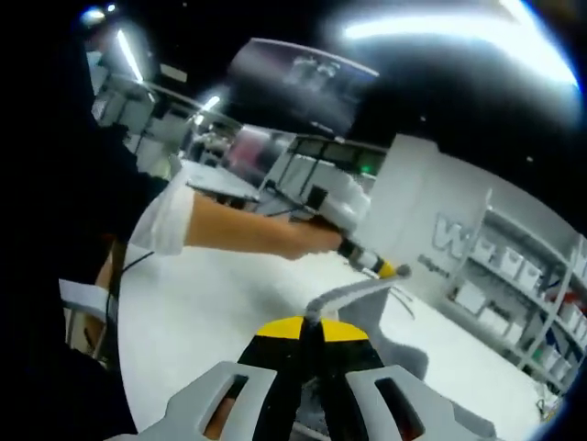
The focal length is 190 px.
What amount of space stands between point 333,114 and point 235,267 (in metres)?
0.574

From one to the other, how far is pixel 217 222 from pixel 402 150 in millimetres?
3109

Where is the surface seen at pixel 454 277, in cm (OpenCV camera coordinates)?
(154.3, 50.2, 154.0)

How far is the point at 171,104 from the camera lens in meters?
2.803

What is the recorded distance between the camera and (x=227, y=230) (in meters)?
0.243

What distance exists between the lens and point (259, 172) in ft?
2.095

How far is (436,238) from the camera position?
2.256 metres

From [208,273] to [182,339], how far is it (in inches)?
6.86

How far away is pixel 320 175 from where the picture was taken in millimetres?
4477

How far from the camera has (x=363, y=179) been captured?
371.3 cm

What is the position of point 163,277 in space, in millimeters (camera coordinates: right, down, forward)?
(-235, 80, 253)

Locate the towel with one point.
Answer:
(353,294)

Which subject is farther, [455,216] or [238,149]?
[455,216]

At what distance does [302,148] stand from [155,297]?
534.3cm

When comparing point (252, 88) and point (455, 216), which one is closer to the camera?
point (252, 88)

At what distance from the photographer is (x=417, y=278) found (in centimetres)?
231.7

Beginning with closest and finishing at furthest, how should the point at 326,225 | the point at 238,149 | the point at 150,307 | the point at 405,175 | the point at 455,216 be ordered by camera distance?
1. the point at 150,307
2. the point at 326,225
3. the point at 238,149
4. the point at 455,216
5. the point at 405,175

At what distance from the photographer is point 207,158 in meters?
3.529
